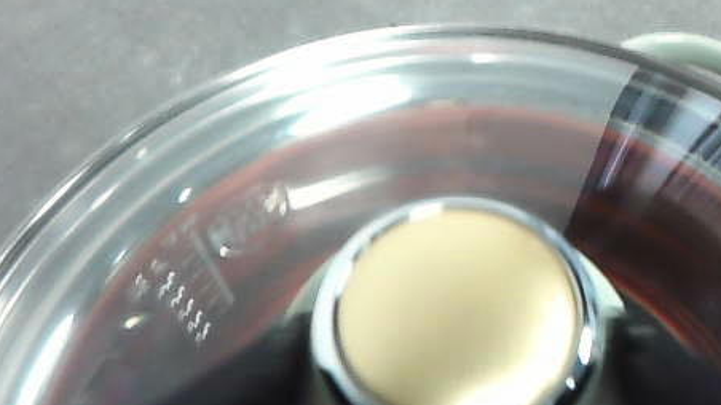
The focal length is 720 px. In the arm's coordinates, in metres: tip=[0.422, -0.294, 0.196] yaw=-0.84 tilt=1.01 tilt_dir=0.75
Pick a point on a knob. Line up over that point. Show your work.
Knob: pixel (457, 322)
Spot straight below the gripper: (461, 333)
Gap right in the picture ≈ 0.000 m
Gap up in the picture ≈ -0.005 m
Picture right, in the arm's axes = (cos(yaw), sin(yaw)) = (cos(-0.84), sin(-0.84)) = (0.667, -0.745)
Picture up, in the arm's axes = (-sin(yaw), cos(yaw)) = (0.745, 0.667)
Move = gap right × picture right + gap up × picture up = 0.000 × (0.667, -0.745) + (-0.005) × (0.745, 0.667) = (-0.004, -0.003) m
Target = tip + move = (0.422, -0.294) + (-0.004, -0.003) = (0.418, -0.297) m
Length of the move = √((-0.004)² + (-0.003)²) = 0.005 m
Lined up before the move (within 0.02 m)? 0.005 < 0.02, so yes
